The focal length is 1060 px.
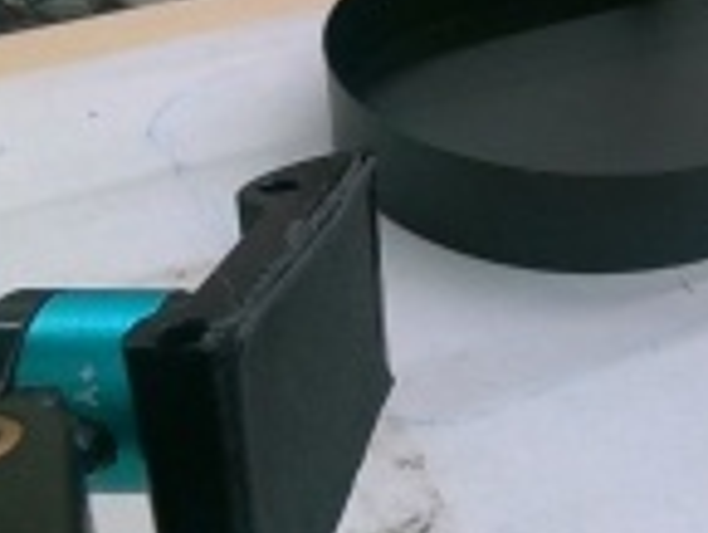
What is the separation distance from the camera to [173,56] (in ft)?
1.232

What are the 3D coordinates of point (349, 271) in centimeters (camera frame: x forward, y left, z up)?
(9.9, 0.0, 0.0)

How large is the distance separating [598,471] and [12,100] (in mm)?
230

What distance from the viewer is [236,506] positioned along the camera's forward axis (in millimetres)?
80

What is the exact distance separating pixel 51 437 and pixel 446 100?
270mm

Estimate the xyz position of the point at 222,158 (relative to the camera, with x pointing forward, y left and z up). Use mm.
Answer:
(321, 36, 31)

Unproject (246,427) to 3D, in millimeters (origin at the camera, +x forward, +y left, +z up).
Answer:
(78, 7, -11)

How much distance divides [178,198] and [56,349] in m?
0.220

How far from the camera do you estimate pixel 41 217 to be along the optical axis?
1.000 ft

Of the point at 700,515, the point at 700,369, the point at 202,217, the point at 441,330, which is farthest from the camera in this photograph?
the point at 202,217

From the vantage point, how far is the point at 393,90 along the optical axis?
0.337m

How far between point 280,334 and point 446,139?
23.8cm

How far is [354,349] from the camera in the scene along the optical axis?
0.331 ft

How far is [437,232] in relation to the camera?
0.275 meters

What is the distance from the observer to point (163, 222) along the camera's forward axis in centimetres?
29.8

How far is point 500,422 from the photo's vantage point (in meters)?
0.228

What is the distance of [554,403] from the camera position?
0.230 metres

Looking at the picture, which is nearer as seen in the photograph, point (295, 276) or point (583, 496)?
point (295, 276)

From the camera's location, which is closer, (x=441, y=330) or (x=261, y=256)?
(x=261, y=256)

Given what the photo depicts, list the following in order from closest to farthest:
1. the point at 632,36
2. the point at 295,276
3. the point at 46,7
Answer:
the point at 295,276, the point at 632,36, the point at 46,7

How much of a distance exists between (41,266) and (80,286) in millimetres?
14
